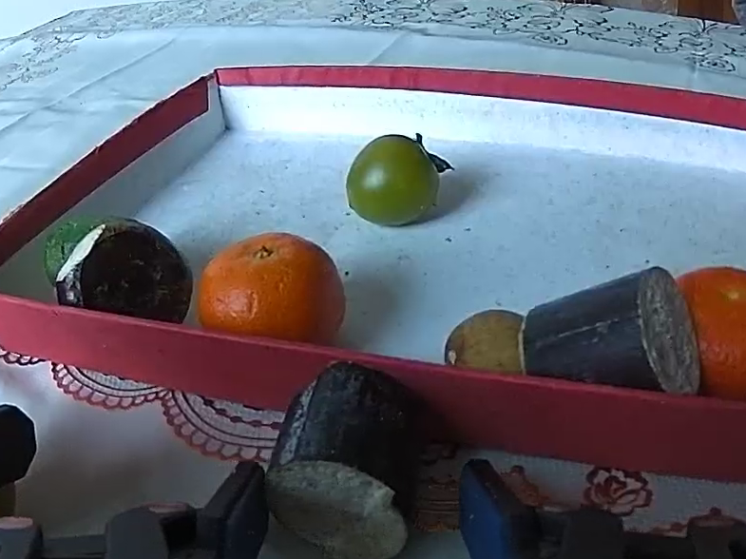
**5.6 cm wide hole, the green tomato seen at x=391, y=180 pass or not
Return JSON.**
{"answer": true}

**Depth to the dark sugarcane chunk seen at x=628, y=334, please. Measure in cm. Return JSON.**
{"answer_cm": 14.8}

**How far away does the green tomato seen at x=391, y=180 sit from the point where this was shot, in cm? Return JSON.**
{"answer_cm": 25.8}

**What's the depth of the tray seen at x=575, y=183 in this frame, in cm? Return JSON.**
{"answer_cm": 28.7}

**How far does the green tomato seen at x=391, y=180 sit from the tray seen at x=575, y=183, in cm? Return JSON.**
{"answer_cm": 8.5}

